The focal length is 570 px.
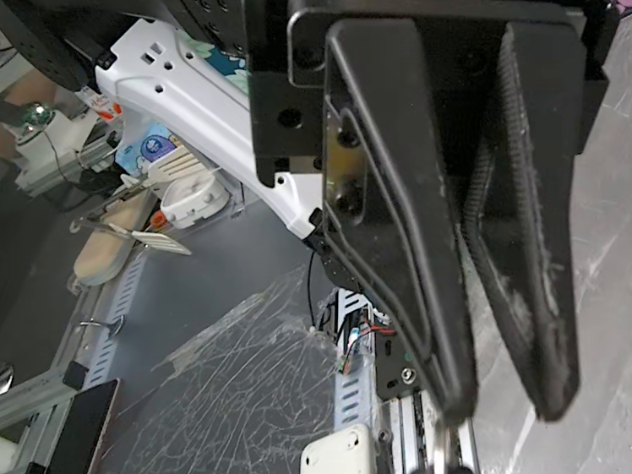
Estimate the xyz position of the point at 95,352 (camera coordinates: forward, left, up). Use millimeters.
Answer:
(846, 274, -135)

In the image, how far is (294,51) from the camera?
13.6 cm

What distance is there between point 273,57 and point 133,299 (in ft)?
2.48

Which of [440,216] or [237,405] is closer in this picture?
[440,216]

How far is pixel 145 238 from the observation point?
899 millimetres

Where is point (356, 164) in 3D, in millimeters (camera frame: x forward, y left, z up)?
(146, -12, 18)

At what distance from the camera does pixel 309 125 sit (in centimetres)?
16.9

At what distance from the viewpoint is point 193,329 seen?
0.75 metres

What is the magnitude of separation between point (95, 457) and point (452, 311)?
0.68 metres

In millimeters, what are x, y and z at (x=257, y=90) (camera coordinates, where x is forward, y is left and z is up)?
(163, 15, 39)

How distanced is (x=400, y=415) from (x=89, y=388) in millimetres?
444

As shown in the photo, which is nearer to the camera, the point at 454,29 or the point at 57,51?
the point at 454,29

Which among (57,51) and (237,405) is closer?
(57,51)

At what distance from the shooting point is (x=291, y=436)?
56.0 cm

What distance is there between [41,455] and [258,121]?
0.71m

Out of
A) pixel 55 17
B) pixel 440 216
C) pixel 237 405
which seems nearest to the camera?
pixel 440 216

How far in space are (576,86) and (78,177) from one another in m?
1.33

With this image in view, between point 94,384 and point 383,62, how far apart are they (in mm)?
750

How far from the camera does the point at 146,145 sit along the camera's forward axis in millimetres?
897

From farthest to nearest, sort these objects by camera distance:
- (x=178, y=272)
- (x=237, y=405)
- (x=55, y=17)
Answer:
(x=178, y=272), (x=237, y=405), (x=55, y=17)

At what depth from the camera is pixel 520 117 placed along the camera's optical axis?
4.67 inches

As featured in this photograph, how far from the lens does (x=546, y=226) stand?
10.6 centimetres

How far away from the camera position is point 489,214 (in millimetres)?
127
